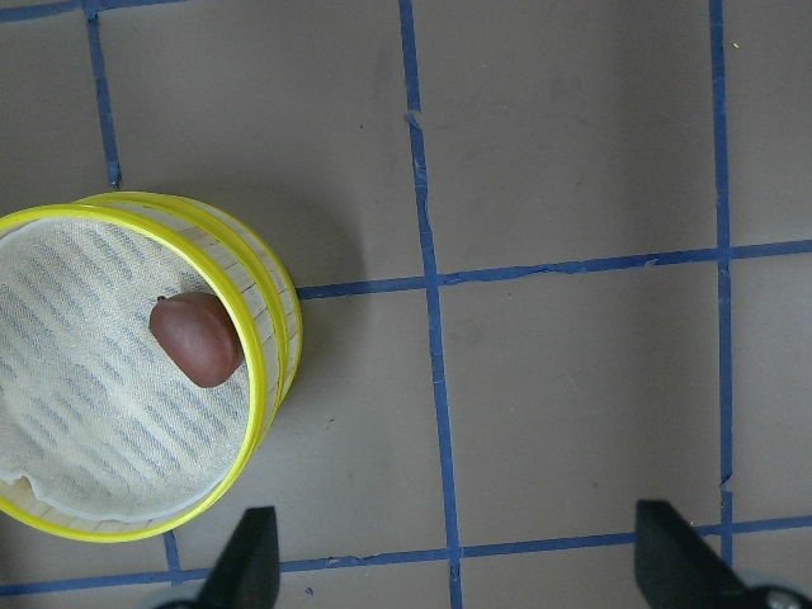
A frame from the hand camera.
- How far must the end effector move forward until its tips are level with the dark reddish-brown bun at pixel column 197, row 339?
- 8.4 inches
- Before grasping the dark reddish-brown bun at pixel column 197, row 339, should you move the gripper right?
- no
